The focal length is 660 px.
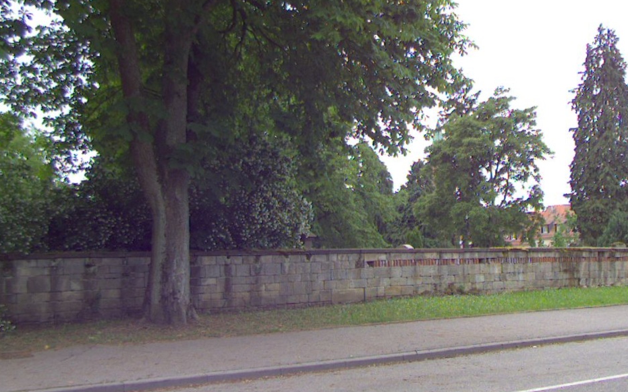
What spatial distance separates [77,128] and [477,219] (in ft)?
127

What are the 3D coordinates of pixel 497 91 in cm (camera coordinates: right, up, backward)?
(1544, 844, -5545)

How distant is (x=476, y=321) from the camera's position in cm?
1239

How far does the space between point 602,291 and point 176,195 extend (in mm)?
12286

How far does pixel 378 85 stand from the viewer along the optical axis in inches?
558

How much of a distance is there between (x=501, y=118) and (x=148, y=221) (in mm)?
45012

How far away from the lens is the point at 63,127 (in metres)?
17.0

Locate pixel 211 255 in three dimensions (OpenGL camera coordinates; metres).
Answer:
(-2.26, -1.27, -14.80)

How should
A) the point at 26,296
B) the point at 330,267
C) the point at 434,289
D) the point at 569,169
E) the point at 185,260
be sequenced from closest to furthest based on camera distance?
the point at 26,296 → the point at 185,260 → the point at 330,267 → the point at 434,289 → the point at 569,169

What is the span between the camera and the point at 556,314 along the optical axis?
44.0ft

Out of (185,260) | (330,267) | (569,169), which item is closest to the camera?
(185,260)

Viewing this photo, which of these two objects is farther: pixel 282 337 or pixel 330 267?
pixel 330 267

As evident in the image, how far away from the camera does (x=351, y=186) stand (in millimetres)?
41936

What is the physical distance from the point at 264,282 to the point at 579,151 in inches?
1846

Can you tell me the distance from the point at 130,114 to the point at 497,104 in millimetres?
48377

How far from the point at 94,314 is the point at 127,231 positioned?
2.00 m

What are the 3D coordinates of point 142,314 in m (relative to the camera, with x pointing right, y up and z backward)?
(-3.16, -2.11, -12.41)

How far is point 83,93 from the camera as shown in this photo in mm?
15768

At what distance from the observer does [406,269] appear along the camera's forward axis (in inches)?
690

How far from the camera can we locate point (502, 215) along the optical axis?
54593 millimetres

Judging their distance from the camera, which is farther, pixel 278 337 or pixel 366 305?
pixel 366 305

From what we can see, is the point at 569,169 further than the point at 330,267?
Yes

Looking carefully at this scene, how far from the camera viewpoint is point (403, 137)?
504 inches
